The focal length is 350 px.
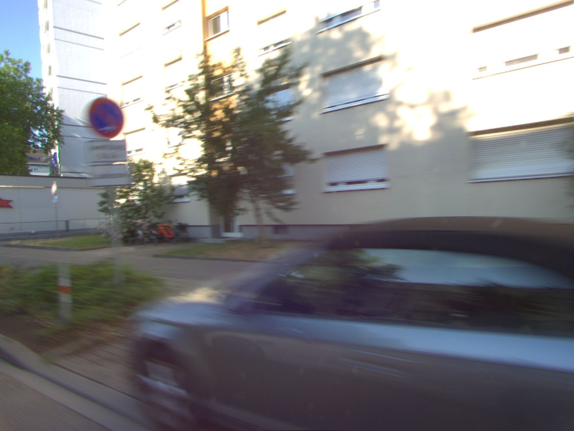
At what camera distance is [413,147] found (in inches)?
423

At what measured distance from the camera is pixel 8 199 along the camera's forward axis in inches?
1045

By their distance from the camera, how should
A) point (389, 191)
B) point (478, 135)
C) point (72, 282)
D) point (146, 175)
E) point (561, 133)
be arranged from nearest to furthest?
point (72, 282), point (561, 133), point (478, 135), point (389, 191), point (146, 175)

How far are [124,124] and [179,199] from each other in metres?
13.7

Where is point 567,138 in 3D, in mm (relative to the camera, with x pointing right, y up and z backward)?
(5982, 1569, -7236)

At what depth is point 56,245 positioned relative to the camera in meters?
16.4

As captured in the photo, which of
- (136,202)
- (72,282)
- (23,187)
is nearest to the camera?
(72,282)

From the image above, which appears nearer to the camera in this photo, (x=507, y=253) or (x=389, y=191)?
(x=507, y=253)

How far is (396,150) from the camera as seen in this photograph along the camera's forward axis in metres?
11.1

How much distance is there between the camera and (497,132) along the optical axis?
31.2 ft

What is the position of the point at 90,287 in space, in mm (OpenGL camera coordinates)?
(-2984, -1055, -5513)

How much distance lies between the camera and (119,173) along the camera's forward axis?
536cm

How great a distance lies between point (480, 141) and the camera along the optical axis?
9753 mm

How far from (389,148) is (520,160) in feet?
12.1

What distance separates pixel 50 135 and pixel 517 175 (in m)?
44.3

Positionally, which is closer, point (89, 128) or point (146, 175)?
point (89, 128)

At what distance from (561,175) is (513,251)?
31.1ft

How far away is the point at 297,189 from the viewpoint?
535 inches

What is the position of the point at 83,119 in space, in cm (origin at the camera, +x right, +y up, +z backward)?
(-292, 133, -526)

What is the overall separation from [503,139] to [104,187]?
970 centimetres

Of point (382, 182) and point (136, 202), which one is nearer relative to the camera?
point (382, 182)

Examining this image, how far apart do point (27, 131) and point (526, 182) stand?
143 ft

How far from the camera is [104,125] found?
5.31 metres
